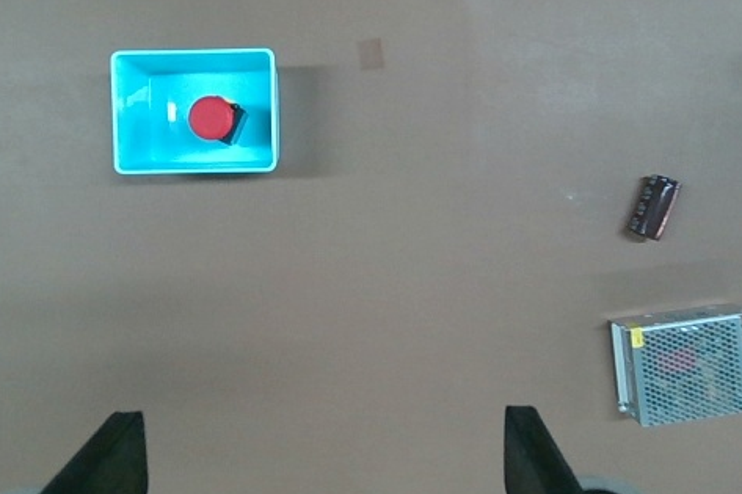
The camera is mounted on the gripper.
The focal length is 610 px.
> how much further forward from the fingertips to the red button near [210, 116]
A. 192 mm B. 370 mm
B
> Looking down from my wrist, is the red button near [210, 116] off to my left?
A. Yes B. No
A
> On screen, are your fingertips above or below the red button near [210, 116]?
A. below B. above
A
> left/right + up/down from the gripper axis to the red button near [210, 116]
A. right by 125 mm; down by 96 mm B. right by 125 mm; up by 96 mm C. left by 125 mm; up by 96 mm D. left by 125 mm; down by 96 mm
C
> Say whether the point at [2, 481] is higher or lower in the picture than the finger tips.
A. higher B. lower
B
